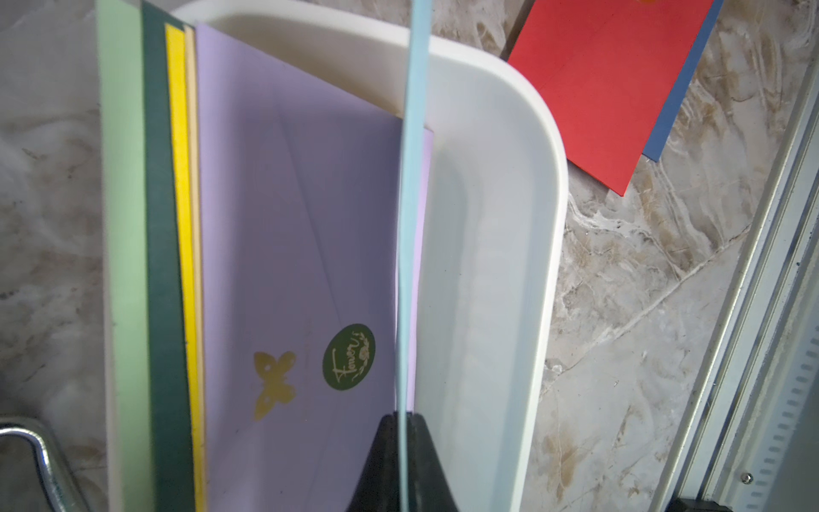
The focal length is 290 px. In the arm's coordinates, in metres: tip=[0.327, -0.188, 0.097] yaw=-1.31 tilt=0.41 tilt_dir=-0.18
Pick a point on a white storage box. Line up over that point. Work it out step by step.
White storage box: pixel (510, 222)
Where the gripper would land: (378, 337)
Offset right in the picture ~ 0.061 m
Offset up in the picture ~ 0.065 m
Picture right, in the arm's axes = (cos(yaw), sin(yaw)) = (cos(-1.31), sin(-1.31)) = (0.258, -0.966)
Picture up, in the arm's axes = (-sin(yaw), cos(yaw)) = (0.966, 0.258)
Move = offset right * picture right + offset up * picture up = 0.061 * (0.258, -0.966) + 0.065 * (0.966, 0.258) = (0.079, -0.042) m
Target = tip + move = (0.327, -0.188) + (0.079, -0.042) = (0.406, -0.230) m
Distance to move = sqrt(0.079**2 + (-0.042)**2) = 0.089 m
Lined up before moving (within 0.02 m)? 0.089 >= 0.02, so no
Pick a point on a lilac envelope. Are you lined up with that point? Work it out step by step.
Lilac envelope: pixel (301, 222)
Where the gripper would land: (378, 337)
Offset right in the picture ~ -0.034 m
Offset up in the picture ~ 0.064 m
Picture right, in the arm's axes = (cos(yaw), sin(yaw)) = (cos(-1.31), sin(-1.31)) = (0.258, -0.966)
Picture up, in the arm's axes = (-sin(yaw), cos(yaw)) = (0.966, 0.258)
Move = offset right * picture right + offset up * picture up = -0.034 * (0.258, -0.966) + 0.064 * (0.966, 0.258) = (0.053, 0.049) m
Target = tip + move = (0.327, -0.188) + (0.053, 0.049) = (0.380, -0.139) m
Distance to move = sqrt(0.053**2 + 0.049**2) = 0.072 m
Lined up (within 0.02 m)? 0.072 >= 0.02, so no
